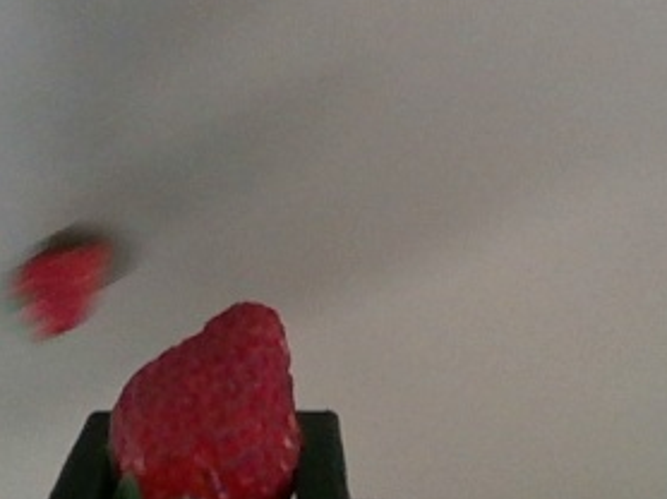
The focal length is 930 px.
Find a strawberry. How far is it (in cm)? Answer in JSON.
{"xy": [207, 430], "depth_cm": 13.4}
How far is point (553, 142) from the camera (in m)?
0.31
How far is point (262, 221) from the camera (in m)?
0.34
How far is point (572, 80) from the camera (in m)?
0.30
